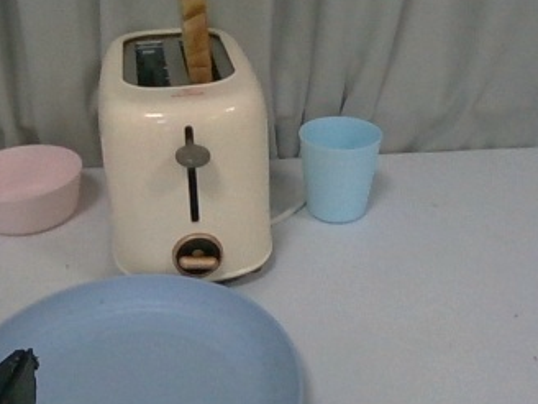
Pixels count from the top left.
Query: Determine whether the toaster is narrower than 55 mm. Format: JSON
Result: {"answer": false}
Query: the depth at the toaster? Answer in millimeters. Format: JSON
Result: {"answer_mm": 476}
